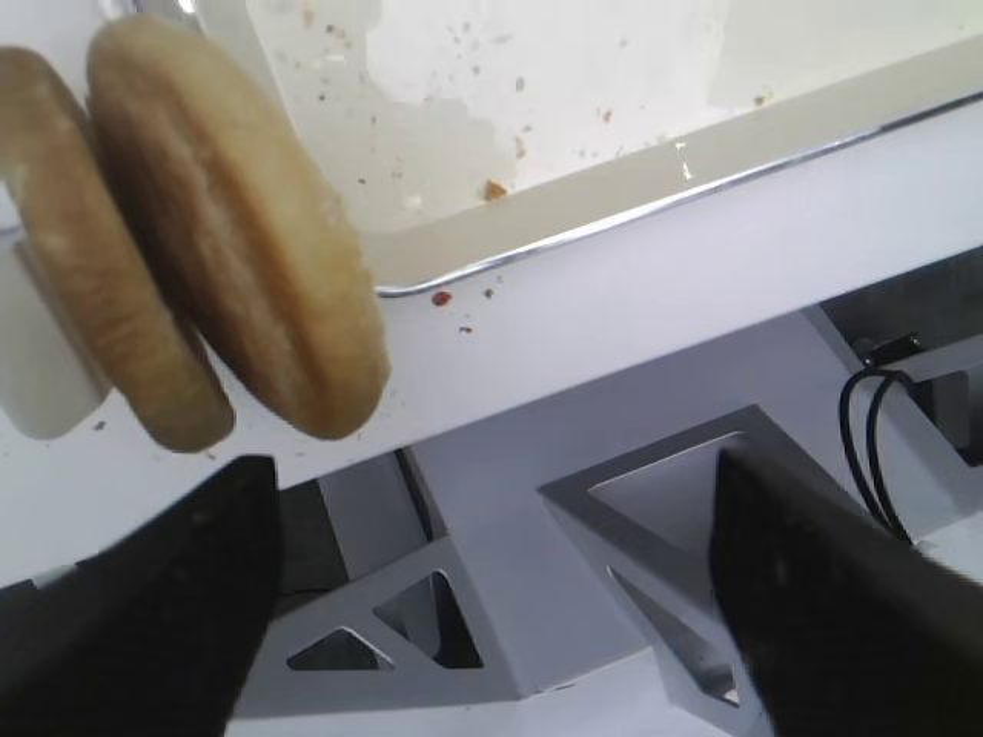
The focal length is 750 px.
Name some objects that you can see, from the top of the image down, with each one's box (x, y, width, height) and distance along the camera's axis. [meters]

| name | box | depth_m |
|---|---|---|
| white tray | [197, 0, 786, 296] | 0.208 |
| bread bun | [88, 17, 301, 421] | 0.126 |
| bread bun | [0, 48, 233, 403] | 0.118 |

